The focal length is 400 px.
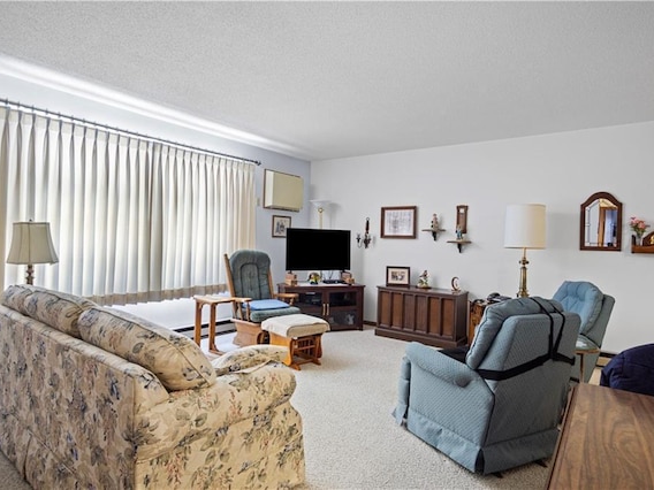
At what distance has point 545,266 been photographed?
4700mm

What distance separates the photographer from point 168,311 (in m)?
4.61

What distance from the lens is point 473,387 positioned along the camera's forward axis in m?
2.20

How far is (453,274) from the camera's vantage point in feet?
17.5

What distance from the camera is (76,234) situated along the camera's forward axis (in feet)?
12.0

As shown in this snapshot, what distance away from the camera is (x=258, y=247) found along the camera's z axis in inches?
225

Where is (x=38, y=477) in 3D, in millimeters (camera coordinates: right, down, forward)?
(-1365, 1103, 1851)

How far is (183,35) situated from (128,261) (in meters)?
2.44

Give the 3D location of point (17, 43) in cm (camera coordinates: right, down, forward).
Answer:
(-210, -137, 265)

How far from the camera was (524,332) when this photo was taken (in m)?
2.10

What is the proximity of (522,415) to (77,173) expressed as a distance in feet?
13.2

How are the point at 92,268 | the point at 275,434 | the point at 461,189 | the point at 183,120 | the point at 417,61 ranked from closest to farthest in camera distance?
the point at 275,434 < the point at 417,61 < the point at 92,268 < the point at 183,120 < the point at 461,189

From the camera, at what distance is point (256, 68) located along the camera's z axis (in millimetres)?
2981

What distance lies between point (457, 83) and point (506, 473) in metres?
2.73

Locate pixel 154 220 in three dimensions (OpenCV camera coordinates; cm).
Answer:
(-188, -27, 431)

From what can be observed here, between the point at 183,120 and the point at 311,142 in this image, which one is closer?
the point at 183,120

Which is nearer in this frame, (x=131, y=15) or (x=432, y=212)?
(x=131, y=15)

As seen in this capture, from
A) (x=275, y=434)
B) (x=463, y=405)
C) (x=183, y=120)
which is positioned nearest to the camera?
(x=275, y=434)

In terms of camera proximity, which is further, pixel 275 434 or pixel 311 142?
pixel 311 142

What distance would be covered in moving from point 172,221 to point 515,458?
389 centimetres

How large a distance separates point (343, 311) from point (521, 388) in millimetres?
3495

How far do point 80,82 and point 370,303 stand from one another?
176 inches

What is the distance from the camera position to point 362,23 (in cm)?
234
